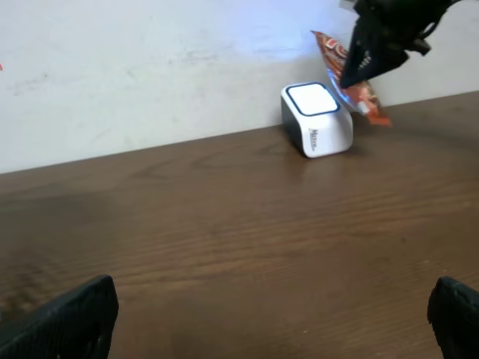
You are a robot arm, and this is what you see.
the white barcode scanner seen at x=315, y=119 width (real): 105mm.
